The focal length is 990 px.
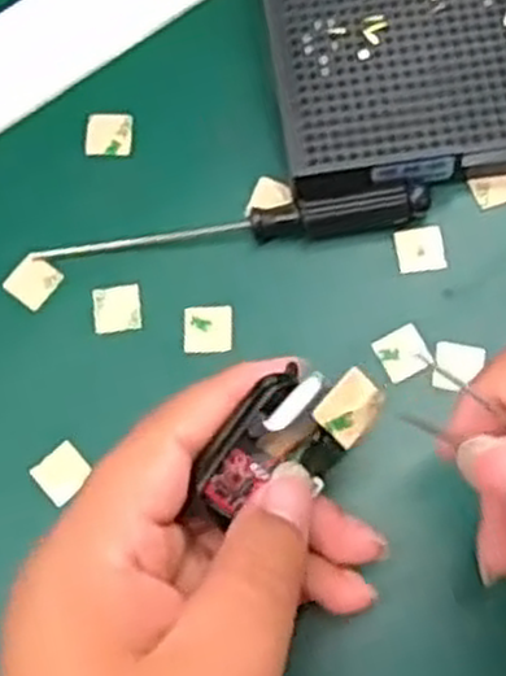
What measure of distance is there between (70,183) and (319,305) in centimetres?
9.8

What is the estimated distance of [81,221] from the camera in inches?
13.63

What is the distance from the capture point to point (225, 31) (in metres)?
0.356

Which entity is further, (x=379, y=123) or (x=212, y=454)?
(x=379, y=123)

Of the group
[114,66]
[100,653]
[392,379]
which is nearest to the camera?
[100,653]

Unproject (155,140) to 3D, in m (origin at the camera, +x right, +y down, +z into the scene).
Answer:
(-0.034, -0.070, 0.352)

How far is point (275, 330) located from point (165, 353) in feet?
0.123

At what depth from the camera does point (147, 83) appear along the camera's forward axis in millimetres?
355

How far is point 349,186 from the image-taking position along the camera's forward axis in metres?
0.325

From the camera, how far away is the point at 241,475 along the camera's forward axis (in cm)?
26.5

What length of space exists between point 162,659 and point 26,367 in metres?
0.132

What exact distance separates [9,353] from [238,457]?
10.9 centimetres

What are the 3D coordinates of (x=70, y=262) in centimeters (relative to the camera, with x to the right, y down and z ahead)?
(-6.2, -2.6, 34.3)

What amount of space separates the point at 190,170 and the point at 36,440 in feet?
0.348

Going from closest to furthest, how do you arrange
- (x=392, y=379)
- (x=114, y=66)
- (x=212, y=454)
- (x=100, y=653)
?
(x=100, y=653)
(x=212, y=454)
(x=392, y=379)
(x=114, y=66)

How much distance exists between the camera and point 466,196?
335mm

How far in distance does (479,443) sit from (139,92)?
0.625 feet

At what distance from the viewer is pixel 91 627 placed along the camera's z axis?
0.233m

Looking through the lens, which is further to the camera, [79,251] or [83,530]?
[79,251]

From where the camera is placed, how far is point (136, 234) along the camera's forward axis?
13.65 inches

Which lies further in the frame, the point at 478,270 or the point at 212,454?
the point at 478,270

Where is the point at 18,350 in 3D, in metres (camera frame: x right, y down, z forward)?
(-0.078, 0.004, 0.336)

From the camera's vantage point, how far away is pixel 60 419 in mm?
329
